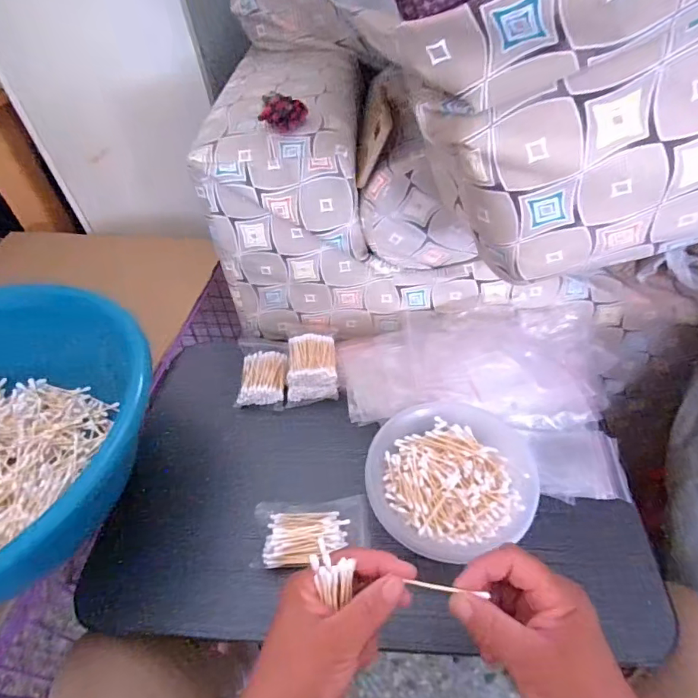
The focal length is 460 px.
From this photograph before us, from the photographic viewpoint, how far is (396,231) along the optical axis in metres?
0.555

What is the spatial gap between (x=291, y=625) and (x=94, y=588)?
11.24 inches

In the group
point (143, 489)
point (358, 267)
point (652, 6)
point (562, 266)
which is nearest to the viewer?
point (652, 6)

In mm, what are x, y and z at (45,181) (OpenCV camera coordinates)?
(-638, -351, 972)

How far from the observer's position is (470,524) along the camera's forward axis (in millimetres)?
454

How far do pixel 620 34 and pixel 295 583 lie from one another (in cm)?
39.1

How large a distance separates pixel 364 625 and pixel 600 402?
0.421 metres

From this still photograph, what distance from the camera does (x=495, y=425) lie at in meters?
0.517

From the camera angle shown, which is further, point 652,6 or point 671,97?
point 671,97

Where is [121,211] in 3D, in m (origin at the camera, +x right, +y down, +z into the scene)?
(-0.446, -0.271, 0.908)

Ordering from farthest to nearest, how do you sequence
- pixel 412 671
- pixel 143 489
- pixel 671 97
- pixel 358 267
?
pixel 412 671, pixel 358 267, pixel 143 489, pixel 671 97

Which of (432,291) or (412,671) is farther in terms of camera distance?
(412,671)

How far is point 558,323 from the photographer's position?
610 millimetres

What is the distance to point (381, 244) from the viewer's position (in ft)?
1.874

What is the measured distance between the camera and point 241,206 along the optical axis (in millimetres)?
533

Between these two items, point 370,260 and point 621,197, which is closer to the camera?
point 621,197

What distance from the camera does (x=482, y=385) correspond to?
21.75 inches

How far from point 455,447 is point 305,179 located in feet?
1.089

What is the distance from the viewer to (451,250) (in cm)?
57.1

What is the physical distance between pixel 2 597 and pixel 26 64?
73.6 centimetres

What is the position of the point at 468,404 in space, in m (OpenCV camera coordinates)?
(0.140, 0.065, 0.541)

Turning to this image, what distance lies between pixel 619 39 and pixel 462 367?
363 millimetres

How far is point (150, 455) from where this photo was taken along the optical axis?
1.835 feet
